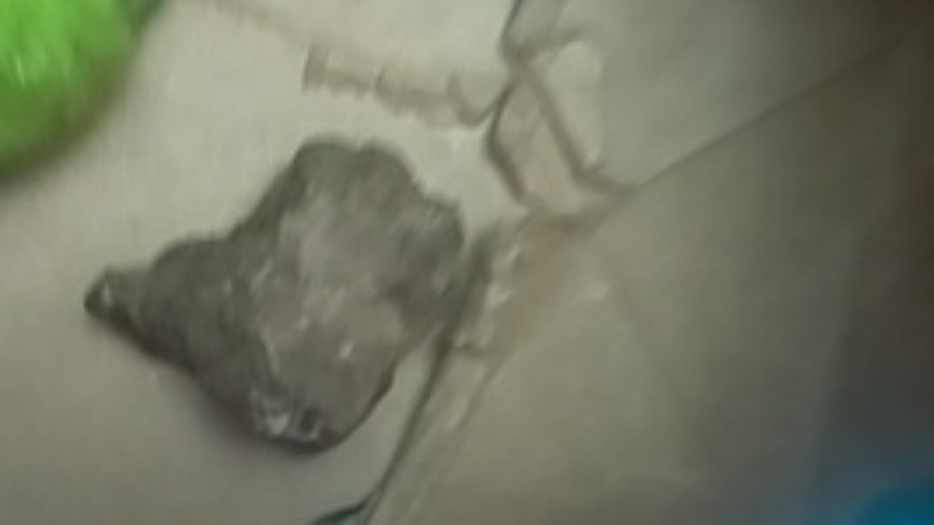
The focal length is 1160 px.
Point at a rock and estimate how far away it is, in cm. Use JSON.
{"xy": [299, 309], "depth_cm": 13.7}
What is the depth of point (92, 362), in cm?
14.0
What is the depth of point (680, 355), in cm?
14.9
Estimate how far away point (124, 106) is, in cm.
14.3
